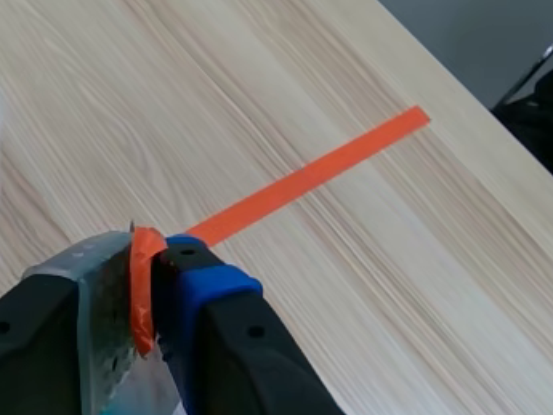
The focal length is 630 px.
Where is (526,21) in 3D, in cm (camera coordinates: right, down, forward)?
(40.6, -30.3, 108.7)

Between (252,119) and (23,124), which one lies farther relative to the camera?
(252,119)

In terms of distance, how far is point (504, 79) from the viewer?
1187 mm

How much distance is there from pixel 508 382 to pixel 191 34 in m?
0.376

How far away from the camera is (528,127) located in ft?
2.686

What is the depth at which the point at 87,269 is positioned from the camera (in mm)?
103

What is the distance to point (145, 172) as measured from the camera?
0.462m

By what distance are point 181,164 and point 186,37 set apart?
0.432 feet

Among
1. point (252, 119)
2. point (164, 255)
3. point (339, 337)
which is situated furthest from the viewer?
point (252, 119)

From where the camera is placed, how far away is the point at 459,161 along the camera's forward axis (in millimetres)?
563

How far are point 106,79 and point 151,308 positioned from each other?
1.345 ft

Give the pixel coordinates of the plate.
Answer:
[124,372]

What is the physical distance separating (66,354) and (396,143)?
481 millimetres

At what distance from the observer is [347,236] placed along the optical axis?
1.598 ft

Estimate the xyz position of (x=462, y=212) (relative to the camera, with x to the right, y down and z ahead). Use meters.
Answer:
(0.151, 0.005, 0.534)

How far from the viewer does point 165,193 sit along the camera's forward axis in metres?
0.458

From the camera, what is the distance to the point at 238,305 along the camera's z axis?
0.316 feet

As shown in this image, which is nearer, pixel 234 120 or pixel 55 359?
pixel 55 359
